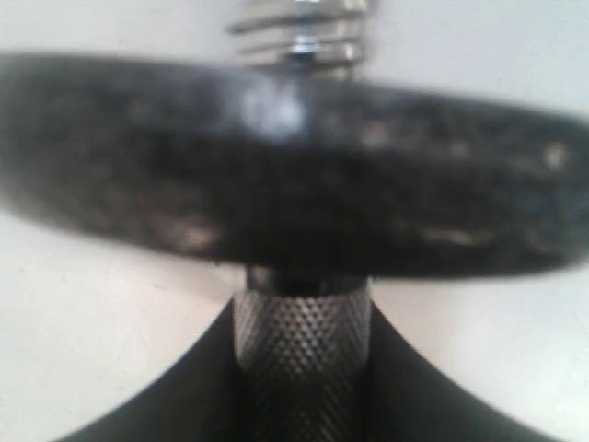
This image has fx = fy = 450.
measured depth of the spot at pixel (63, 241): 12.8 cm.
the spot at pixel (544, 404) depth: 15.1 cm.
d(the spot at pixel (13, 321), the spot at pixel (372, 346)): 10.5 cm.
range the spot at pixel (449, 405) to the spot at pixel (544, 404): 10.7 cm.
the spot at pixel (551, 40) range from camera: 12.2 cm.
